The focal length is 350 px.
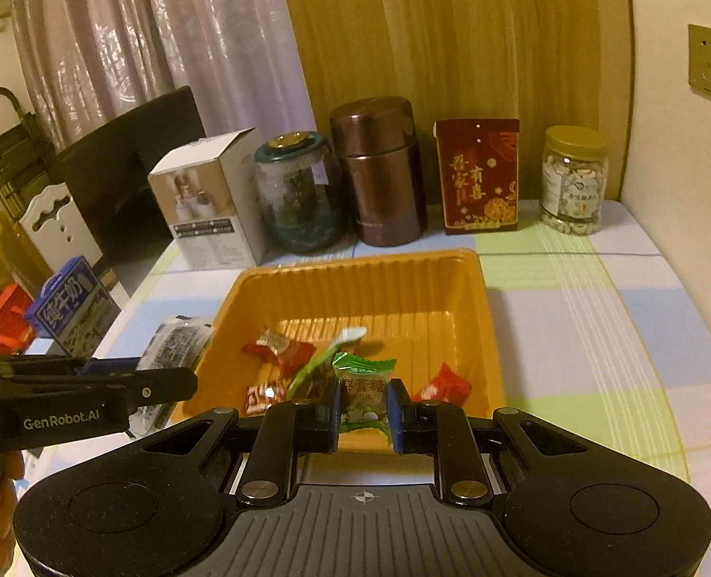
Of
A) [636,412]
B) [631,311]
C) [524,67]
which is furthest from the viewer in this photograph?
[524,67]

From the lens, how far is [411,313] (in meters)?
0.389

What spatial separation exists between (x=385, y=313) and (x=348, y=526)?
0.351 metres

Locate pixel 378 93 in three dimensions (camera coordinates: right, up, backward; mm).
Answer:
(31, 277, -455)

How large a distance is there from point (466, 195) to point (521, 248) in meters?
0.102

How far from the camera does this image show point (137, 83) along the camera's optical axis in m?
1.171

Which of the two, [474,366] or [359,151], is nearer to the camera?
[474,366]

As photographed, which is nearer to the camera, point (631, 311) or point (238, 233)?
point (631, 311)

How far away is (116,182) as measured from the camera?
67.2 cm

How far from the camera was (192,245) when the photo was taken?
51.3 centimetres

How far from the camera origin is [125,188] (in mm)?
680

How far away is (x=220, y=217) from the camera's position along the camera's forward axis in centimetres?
47.0

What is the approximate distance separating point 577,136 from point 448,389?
387 millimetres

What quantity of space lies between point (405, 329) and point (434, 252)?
86 millimetres

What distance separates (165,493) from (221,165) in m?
0.440

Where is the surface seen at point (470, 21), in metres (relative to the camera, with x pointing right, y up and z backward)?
(0.150, 0.361, -0.361)

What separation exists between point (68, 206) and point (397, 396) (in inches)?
60.95

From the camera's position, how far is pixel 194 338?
7.69 inches

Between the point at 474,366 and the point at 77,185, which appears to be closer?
the point at 474,366

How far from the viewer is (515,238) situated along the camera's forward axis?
0.458 m

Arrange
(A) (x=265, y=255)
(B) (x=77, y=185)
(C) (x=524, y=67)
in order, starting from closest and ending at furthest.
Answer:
(C) (x=524, y=67)
(A) (x=265, y=255)
(B) (x=77, y=185)

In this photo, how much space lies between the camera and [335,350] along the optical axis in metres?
0.335

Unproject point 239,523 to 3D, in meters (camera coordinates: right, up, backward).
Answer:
(-0.019, -0.038, -0.046)
